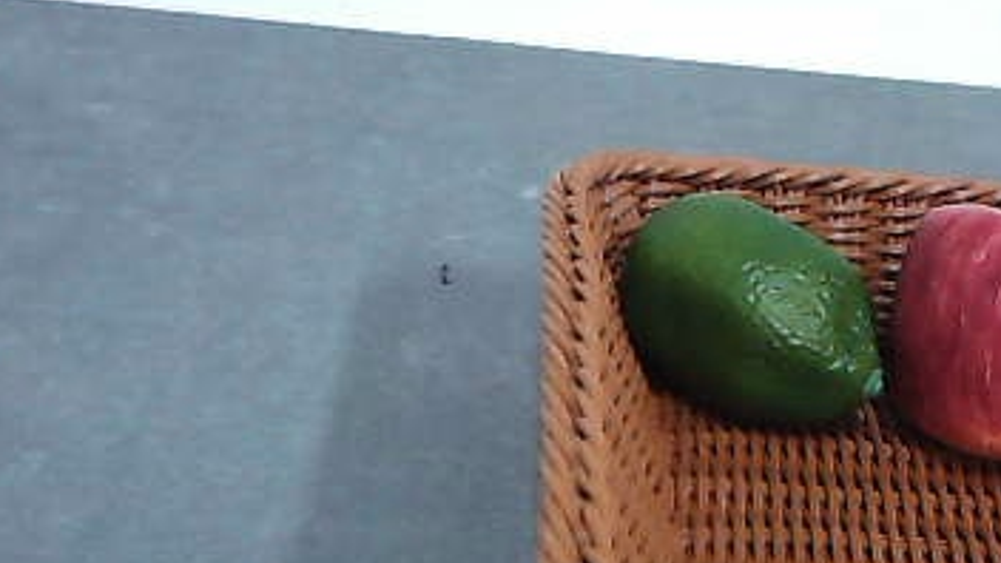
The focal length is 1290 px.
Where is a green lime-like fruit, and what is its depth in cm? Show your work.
Position in the image: (749, 314)
Edges: (629, 249), (880, 388)
Size in the image = sqrt((880 - 629)^2 + (388 - 249)^2) = 287 px
True size: about 8.1 cm
Distance from the camera = focal length * true size / size in the image = 1290 * 8.1 / 287 = 36.4 cm
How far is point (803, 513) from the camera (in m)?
0.344
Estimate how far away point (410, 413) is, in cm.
38.3
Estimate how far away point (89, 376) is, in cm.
37.9
